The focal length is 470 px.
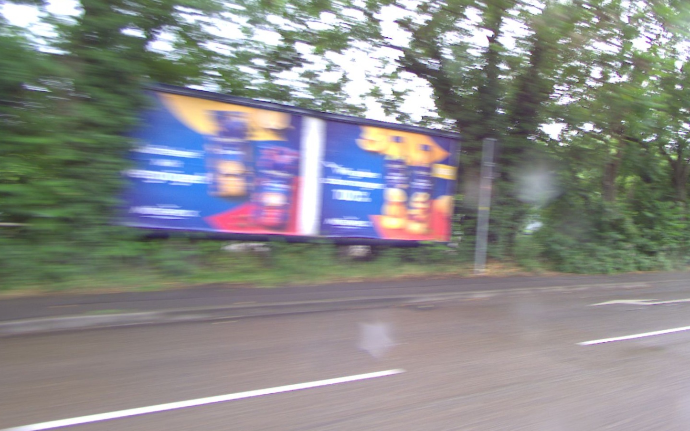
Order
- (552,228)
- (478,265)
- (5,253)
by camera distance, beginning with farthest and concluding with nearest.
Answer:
(552,228) > (478,265) > (5,253)

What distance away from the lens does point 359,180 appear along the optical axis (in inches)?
435

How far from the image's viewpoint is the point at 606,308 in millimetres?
8195

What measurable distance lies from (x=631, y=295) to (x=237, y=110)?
9.33 m

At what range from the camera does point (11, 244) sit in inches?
303

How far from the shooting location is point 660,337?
6.20 m

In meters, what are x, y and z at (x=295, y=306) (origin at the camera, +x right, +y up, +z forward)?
(-0.79, -1.44, 7.77)

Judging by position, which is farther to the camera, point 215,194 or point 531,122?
point 531,122

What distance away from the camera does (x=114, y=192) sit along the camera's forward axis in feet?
30.2

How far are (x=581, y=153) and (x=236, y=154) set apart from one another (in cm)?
863

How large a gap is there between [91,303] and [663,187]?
19.8 meters

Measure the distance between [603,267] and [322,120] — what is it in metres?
8.80

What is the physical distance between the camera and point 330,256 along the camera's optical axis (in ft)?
35.9

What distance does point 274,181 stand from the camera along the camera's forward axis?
10.3 meters

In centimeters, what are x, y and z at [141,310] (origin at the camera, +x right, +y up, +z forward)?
(-284, -128, 685)

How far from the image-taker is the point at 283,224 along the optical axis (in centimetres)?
1044

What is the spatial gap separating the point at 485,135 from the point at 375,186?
293 cm

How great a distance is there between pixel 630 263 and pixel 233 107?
12.4m

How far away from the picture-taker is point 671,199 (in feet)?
51.4

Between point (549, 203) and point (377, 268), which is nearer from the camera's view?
point (377, 268)

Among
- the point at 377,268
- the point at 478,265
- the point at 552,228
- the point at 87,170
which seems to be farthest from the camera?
the point at 552,228

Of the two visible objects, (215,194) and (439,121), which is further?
(439,121)

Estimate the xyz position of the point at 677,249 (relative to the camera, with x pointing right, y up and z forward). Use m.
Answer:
(11.45, -1.11, 15.22)
